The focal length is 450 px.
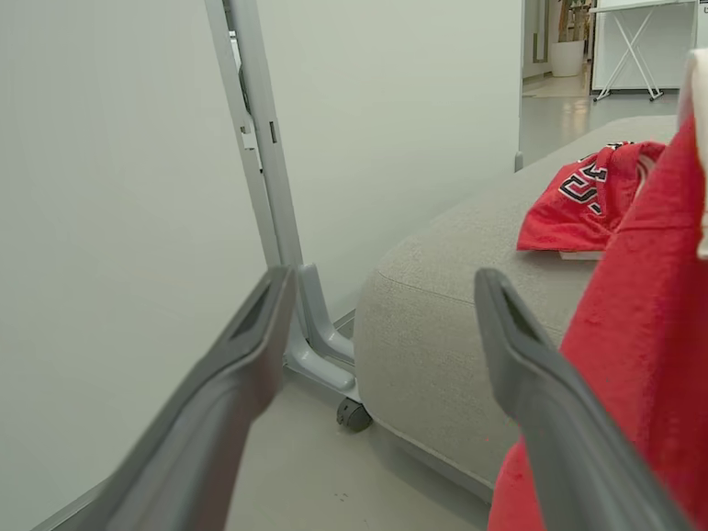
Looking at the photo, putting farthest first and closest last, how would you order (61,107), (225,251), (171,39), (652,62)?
(652,62) → (225,251) → (171,39) → (61,107)

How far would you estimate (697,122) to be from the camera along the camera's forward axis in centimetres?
14.7

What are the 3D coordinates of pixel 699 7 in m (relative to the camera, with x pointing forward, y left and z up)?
(2.424, -1.987, 1.486)

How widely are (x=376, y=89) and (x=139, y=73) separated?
0.452 meters

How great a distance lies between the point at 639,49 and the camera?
3209 millimetres

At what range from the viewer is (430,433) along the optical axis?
1.782 ft

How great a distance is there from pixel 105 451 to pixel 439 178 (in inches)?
34.14

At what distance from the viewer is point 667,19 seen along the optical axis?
2988 mm

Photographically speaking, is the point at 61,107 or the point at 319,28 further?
the point at 319,28

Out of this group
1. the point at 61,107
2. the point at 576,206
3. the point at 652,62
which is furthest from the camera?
the point at 652,62

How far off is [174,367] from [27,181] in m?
0.317

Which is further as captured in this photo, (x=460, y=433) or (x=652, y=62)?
(x=652, y=62)

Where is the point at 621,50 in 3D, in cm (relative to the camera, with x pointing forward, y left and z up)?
(331.0, -204.8, 165.1)

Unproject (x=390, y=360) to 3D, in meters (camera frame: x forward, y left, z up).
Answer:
(0.555, -0.046, -0.117)

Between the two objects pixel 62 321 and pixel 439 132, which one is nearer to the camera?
pixel 62 321

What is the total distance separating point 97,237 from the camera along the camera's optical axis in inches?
22.47

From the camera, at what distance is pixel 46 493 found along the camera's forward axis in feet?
1.902

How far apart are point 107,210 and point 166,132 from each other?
129mm

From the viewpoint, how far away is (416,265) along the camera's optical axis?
0.550 meters

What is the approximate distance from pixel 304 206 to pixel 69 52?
40.4 centimetres

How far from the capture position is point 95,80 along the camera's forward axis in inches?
21.04

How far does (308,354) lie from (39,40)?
59.0 cm

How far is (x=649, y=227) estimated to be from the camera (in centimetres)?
15.7
